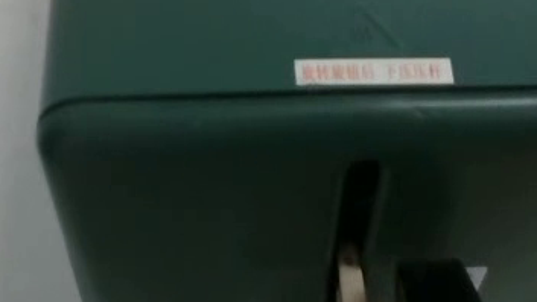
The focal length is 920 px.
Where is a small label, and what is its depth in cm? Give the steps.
Pixel: (350, 72)
Opposite edges: (295, 72), (452, 72)
Apparent size = 452 - 295 = 157 px
Physical size ≈ 3.1 cm
Depth = focal length · physical size / apparent size = 920 · 3.1 / 157 = 18.2 cm
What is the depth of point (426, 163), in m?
0.186
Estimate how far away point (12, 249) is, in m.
0.335
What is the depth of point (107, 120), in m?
0.174
